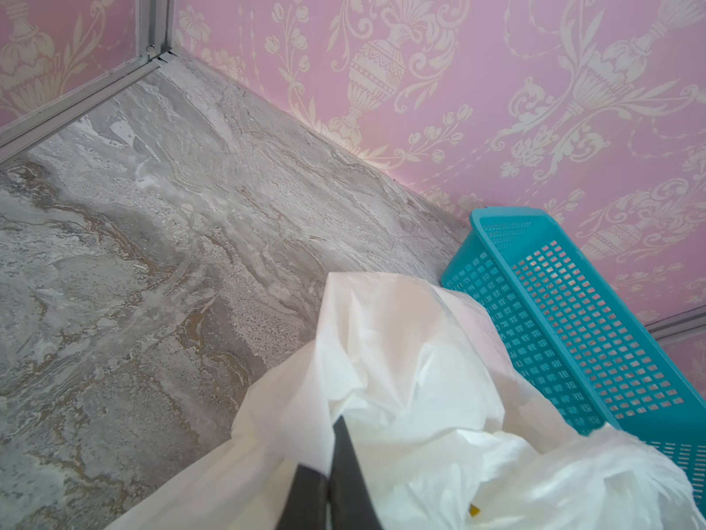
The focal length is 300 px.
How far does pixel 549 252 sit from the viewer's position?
0.542 meters

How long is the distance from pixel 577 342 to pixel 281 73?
2.098 ft

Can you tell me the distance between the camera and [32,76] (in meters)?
0.289

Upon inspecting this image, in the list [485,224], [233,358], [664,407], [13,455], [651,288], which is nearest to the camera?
[13,455]

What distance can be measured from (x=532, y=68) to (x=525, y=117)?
2.64 inches

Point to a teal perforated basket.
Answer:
[551, 321]

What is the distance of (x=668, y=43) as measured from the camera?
1.369ft

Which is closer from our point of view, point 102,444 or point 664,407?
point 102,444

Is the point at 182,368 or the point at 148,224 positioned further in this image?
the point at 148,224

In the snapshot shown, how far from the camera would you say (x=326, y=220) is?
398 millimetres

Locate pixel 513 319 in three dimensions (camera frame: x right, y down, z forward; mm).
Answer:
(186, 59, 365)

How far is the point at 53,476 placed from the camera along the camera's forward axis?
0.512 ft

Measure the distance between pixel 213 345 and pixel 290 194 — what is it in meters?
0.213

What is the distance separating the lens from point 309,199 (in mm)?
404

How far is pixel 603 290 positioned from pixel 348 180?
43.2 cm

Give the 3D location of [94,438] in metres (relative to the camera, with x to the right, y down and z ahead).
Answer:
(-0.161, 0.101, 0.173)

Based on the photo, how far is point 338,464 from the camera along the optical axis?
0.226ft

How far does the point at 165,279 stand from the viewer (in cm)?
24.6
